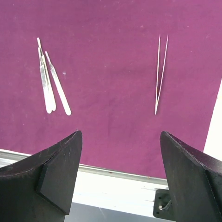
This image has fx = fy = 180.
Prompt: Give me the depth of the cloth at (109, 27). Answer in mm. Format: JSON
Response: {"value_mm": 296}

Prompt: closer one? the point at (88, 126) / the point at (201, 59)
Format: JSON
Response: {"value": "point at (201, 59)"}

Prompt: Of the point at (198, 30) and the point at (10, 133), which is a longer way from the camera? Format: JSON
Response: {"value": "point at (10, 133)"}

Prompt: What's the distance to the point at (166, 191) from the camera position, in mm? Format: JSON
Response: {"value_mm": 363}

